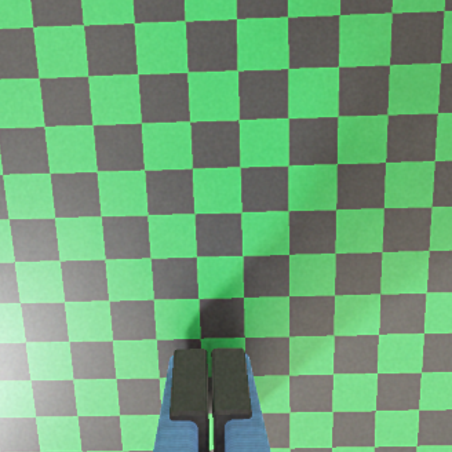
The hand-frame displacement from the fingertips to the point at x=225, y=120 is 0cm right, 5cm up and 1cm forward.
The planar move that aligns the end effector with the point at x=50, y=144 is 3cm left and 5cm up.
